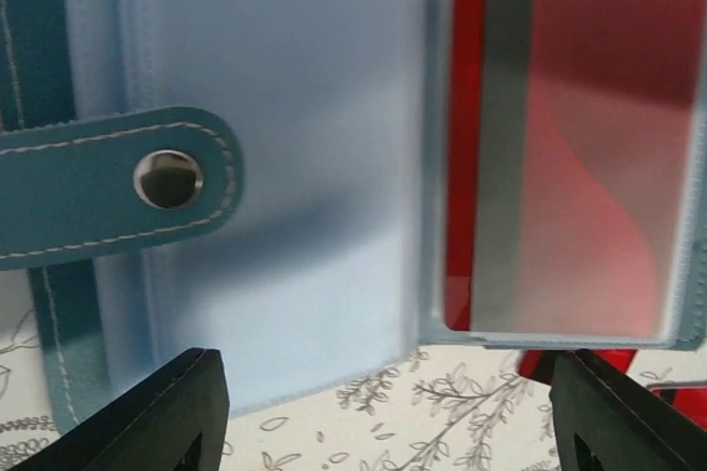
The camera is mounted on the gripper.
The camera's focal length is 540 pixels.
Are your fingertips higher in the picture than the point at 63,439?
Yep.

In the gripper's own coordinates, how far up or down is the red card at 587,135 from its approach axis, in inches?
Move 1.2 in up.

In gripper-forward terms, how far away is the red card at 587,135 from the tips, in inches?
About 1.8 in along the axis.

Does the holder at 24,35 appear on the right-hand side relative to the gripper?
Nope.

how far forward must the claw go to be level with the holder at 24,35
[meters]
0.015 m more.

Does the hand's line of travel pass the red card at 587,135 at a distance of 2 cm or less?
Nope.

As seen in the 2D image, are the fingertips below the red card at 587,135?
Yep.

